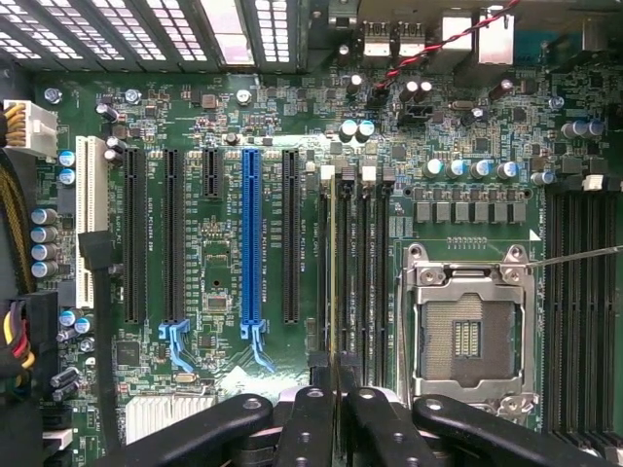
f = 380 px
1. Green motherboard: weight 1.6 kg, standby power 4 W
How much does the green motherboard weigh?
1.6 kg
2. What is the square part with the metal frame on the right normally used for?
It normally holds a computer's processor and connects it to the board.
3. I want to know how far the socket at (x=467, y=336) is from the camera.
Roughly 20.7cm.
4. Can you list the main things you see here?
I can see a green circuit board with long slots, a metal-framed processor socket, capacitors, cables, and black gripper fingers.
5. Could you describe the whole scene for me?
The photo looks down into an open computer case with a green motherboard covered in slots, capacitors and small chips. Bundles of cables run along the left side, and a red wire crosses near the top. Black gripper fingers reach in from the bottom edge.
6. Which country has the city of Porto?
Portugal
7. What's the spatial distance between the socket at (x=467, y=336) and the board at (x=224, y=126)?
About 17.3cm.
